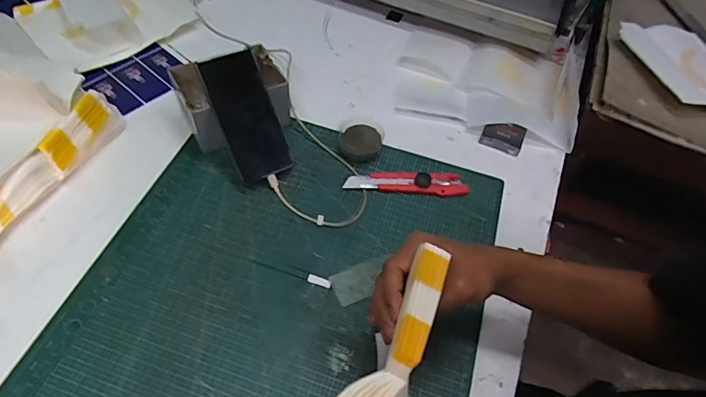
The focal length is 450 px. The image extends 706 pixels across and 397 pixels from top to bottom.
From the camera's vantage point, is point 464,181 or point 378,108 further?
point 378,108

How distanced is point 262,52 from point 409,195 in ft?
0.99

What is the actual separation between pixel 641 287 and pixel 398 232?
0.27m

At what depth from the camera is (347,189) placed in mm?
620

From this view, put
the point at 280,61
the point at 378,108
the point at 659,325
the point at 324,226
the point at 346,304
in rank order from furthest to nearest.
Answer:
the point at 280,61 > the point at 378,108 > the point at 324,226 > the point at 346,304 > the point at 659,325

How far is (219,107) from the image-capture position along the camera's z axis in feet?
1.93

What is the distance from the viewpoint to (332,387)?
46.6 centimetres

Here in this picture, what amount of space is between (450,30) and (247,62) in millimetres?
421

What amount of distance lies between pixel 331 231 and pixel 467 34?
47.8cm

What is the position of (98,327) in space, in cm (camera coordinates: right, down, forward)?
(-27.4, 13.9, 48.8)

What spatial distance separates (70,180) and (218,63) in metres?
0.26

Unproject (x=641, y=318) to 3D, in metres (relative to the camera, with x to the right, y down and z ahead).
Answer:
(0.266, 0.111, 0.416)

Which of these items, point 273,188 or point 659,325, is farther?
point 273,188

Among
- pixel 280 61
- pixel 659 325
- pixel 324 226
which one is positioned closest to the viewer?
pixel 659 325

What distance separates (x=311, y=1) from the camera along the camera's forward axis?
0.93 m

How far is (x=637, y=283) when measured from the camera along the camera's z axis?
418 mm

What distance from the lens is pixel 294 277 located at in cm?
53.7

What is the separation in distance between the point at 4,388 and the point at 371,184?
1.504 ft

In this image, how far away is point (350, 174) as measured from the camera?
2.083 ft

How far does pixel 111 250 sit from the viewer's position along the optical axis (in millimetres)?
545

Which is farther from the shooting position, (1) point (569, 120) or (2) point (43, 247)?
(1) point (569, 120)

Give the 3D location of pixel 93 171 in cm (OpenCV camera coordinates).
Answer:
(-35.7, -3.7, 62.1)

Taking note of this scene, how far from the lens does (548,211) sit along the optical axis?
62.2cm
